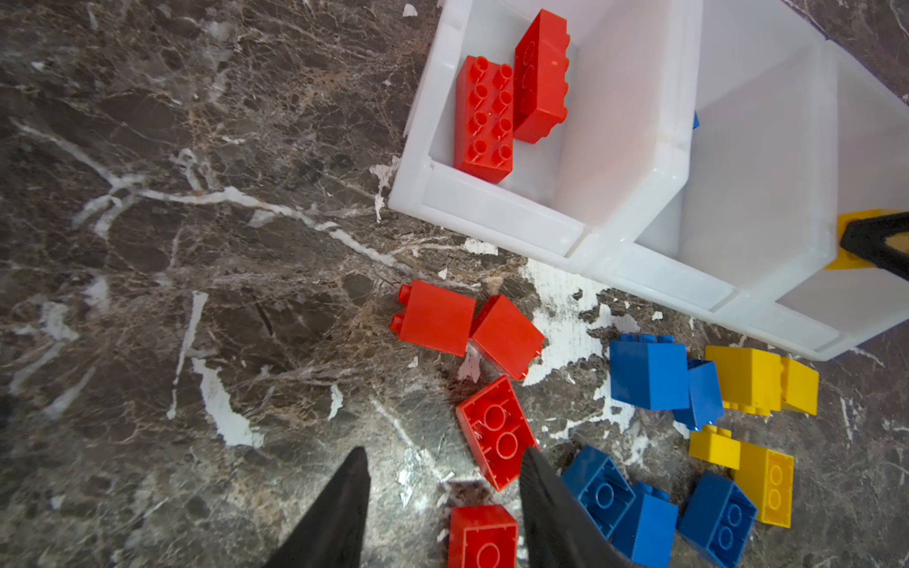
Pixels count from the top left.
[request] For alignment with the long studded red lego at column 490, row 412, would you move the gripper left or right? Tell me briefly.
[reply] Looks like right.
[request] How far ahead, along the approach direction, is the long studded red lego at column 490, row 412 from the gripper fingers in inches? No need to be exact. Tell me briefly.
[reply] 3 in in the pointing direction.
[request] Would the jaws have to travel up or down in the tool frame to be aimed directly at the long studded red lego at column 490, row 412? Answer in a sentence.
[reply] You'd move down.
